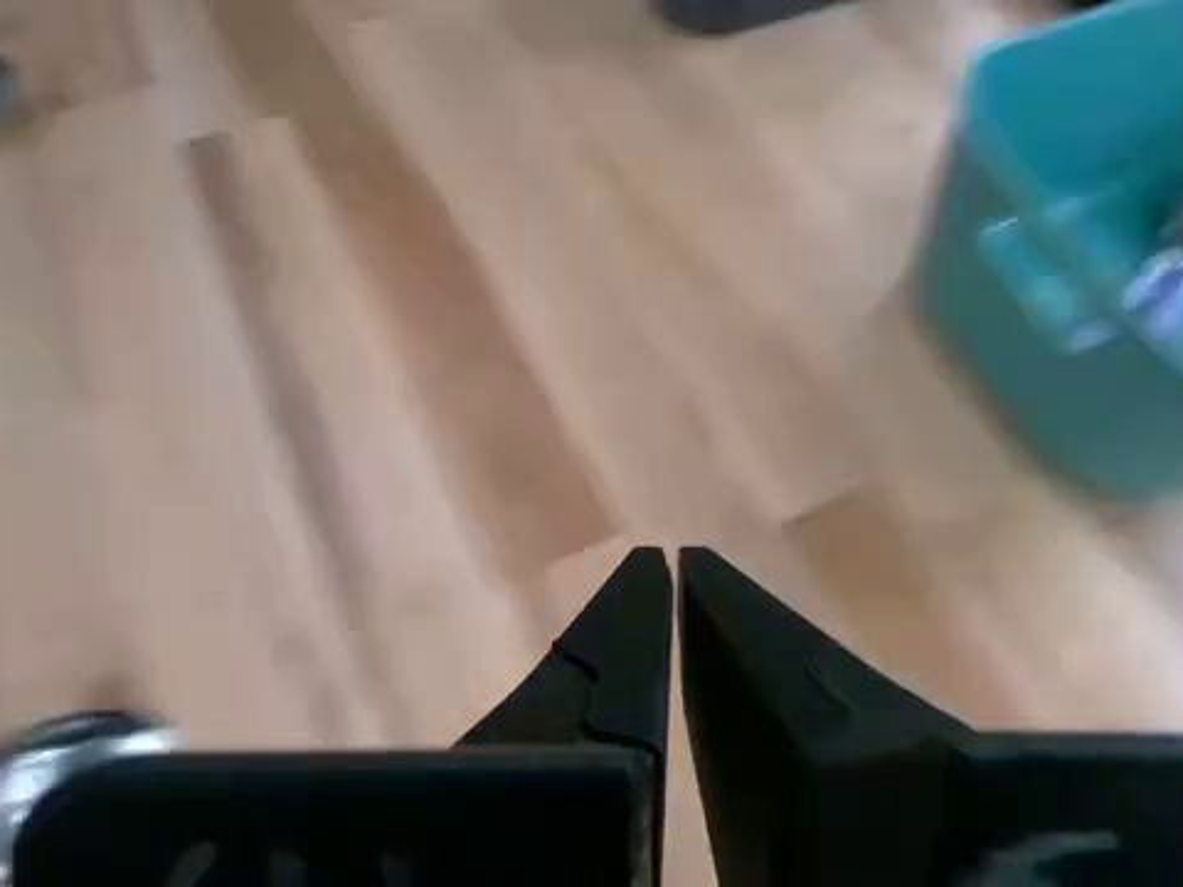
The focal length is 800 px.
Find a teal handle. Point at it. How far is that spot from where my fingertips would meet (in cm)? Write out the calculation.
Where the fingertips would meet: at (677, 581), depth ≈ 10.9 cm
Teal handle: at (1073, 324), depth ≈ 21.6 cm
Ahead = object depth - fingertip depth = 21.6 - 10.9 = 10.7 cm
Right of the fingertips ≈ 11.8 cm
Down from the fingertips ≈ -5.2 cm
Straight-line distance = √(ahead² + right² + down²) = √(10.7² + 11.8² + (-5.2)²) = 16.8 cm
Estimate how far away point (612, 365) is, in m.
0.28
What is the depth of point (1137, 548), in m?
0.25
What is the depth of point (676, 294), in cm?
29.3
